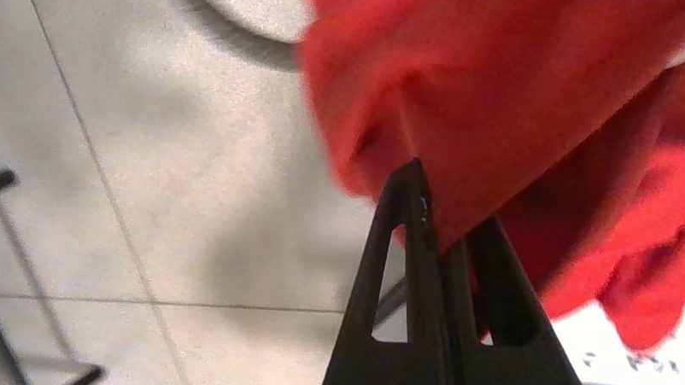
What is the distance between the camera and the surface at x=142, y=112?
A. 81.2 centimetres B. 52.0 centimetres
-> A
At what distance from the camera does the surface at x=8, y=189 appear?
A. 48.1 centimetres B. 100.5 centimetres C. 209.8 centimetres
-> B
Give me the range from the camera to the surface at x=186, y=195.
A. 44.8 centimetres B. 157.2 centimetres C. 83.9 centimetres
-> C
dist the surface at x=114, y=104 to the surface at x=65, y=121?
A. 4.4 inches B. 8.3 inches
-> A
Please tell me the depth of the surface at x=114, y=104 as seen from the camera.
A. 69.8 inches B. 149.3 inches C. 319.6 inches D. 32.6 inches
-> D
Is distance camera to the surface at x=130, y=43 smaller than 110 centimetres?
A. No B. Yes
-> B
